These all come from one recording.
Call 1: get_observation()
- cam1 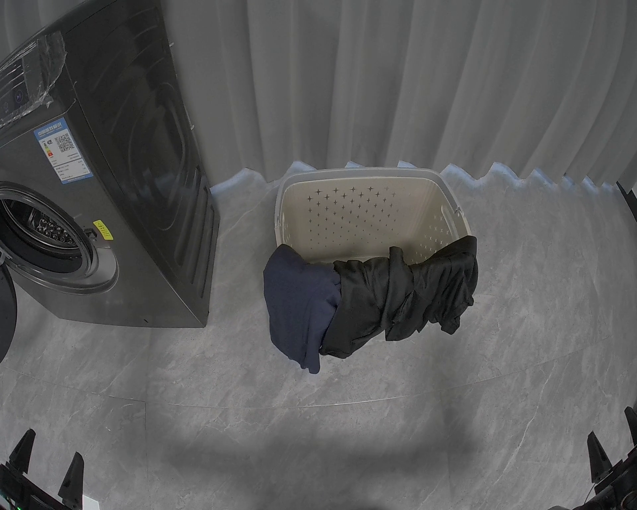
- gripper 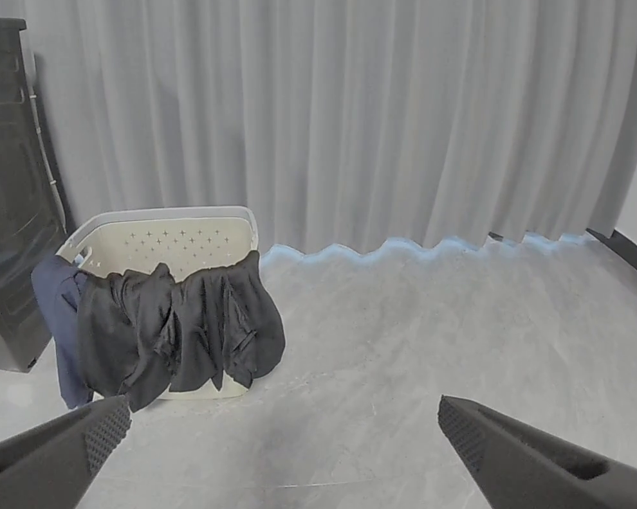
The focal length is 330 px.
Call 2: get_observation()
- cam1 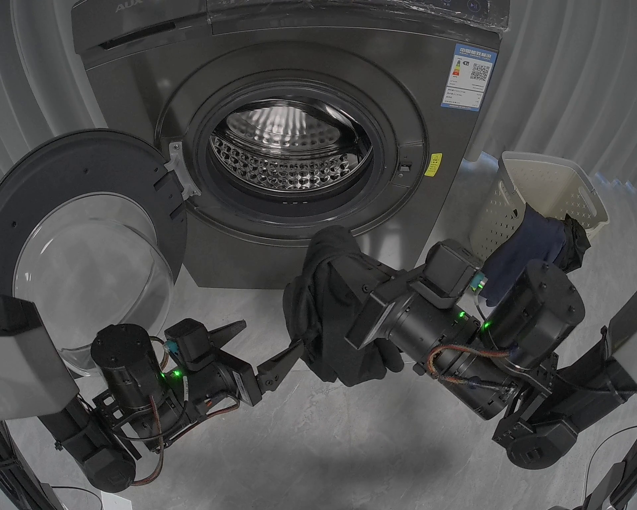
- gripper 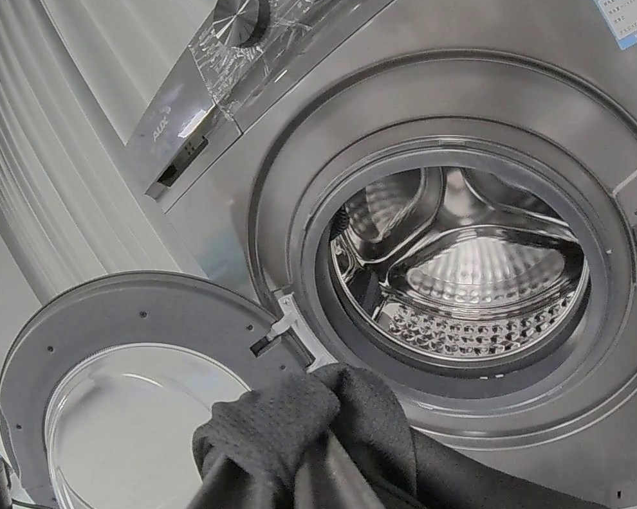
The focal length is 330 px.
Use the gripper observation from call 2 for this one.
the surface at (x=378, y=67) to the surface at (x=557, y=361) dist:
0.341m
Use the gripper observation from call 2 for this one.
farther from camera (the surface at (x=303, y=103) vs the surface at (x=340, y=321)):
the surface at (x=340, y=321)
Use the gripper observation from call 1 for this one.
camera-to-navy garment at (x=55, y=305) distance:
0.439m
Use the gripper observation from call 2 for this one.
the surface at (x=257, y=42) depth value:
0.260m
